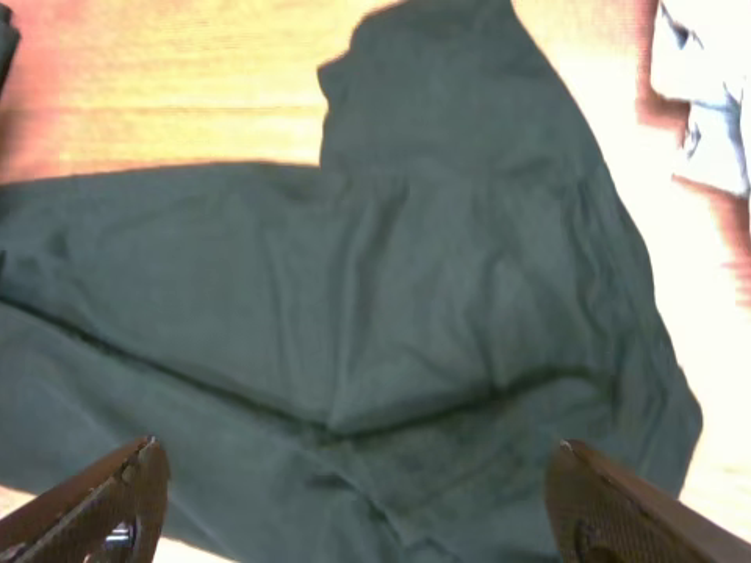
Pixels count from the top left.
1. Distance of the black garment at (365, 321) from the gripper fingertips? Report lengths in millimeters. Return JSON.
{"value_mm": 269}
